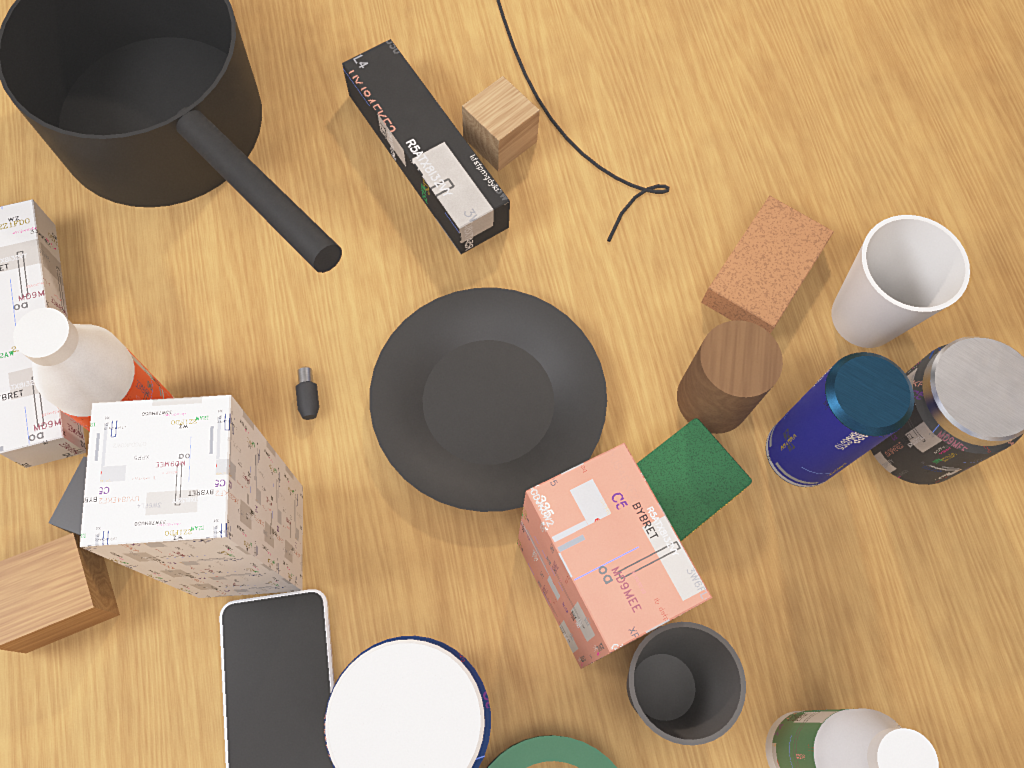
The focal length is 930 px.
> Checking: how far is the box at (767, 265) from my camera right now?
[A] 15.2 cm
[B] 32.5 cm
[C] 69.5 cm
[D] 148.4 cm
C
> How far into the scene is the point at (187, 588), counting from the camera?
[A] 58.4 cm
[B] 29.8 cm
A
> In the actual world, the plug at (307, 394) is how far from the box at (767, 265)?
[A] 35.3 cm
[B] 54.1 cm
[C] 83.0 cm
[D] 127.4 cm
A
> Determine the distance from the bottle at (81, 365) to the point at (314, 244).
[A] 30.2 cm
[B] 15.4 cm
B
> For this image, determine the depth of the plug at (307, 394).
[A] 93.7 cm
[B] 66.2 cm
B
> what is distance of the point at (495, 192) to the camera
[A] 111.6 cm
[B] 179.7 cm
[C] 69.3 cm
C
> For the log: distance between the point at (187, 588) and the point at (427, 716)?
[A] 9.9 cm
[B] 20.0 cm
[C] 40.5 cm
B
